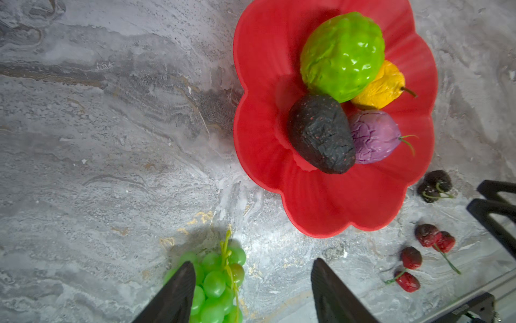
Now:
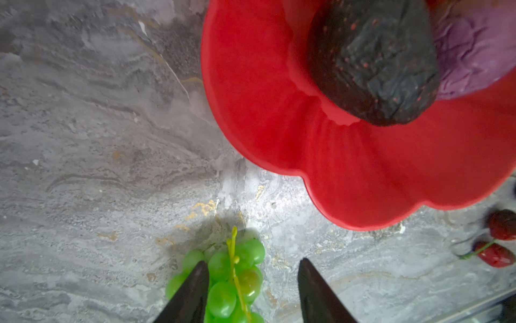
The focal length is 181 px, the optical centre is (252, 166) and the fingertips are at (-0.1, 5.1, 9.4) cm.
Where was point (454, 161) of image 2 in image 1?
[369, 201]
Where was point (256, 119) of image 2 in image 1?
[256, 155]
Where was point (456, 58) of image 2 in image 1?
[363, 142]
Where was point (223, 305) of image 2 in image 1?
[216, 288]
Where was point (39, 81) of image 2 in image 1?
[110, 107]
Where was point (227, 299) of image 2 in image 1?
[219, 283]
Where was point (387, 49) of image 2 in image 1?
[327, 132]
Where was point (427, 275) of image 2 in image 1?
[365, 297]
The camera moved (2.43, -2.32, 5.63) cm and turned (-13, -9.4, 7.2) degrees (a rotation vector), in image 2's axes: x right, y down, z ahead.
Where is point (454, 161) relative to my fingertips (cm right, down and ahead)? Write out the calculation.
In image 1: (369, 201)
Lens distortion: small
Corrected for the turn = (369, 201) rotated by (13, 9.4, -7.2) degrees = (416, 143)
Shift in x = 416 - 454 = -38 px
Pixels from centre = 416 - 252 = 164 px
Depth = (focal length * move right - pixels from centre * move ahead) / shift = (181 * 2.43 - 164 * 5.63) / (-38) = (439.83 - 923.32) / (-38) = -483.49 / (-38) = 12.7 cm
Right of the camera = (x - centre x) * depth / focal length = (454 - 252) * 12.7 / 181 = 14.2 cm
Down from the camera = (y - centre y) * depth / focal length = (161 - 166) * 12.7 / 181 = -0.4 cm
Offset = (right, down, depth) - fingertips = (14.2, -0.4, 12.7) - (-0.1, 5.1, 9.4) = (14.3, -5.5, 3.3) cm
Between the fingers? no
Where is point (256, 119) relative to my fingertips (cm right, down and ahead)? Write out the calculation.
In image 1: (256, 155)
Lens distortion: small
Corrected for the turn = (256, 155) rotated by (13, 9.4, -7.2) degrees = (283, 110)
Shift in x = 283 - 256 = 27 px
Pixels from centre = 283 - 252 = 31 px
Depth = (focal length * move right - pixels from centre * move ahead) / shift = (181 * 2.43 - 31 * 5.63) / 27 = (439.83 - 174.53) / 27 = 265.3 / 27 = 9.8 cm
Right of the camera = (x - centre x) * depth / focal length = (256 - 252) * 9.8 / 181 = 0.2 cm
Down from the camera = (y - centre y) * depth / focal length = (119 - 166) * 9.8 / 181 = -2.5 cm
Offset = (right, down, depth) - fingertips = (0.2, -2.5, 9.8) - (-0.1, 5.1, 9.4) = (0.3, -7.6, 0.4) cm
Between the fingers? no
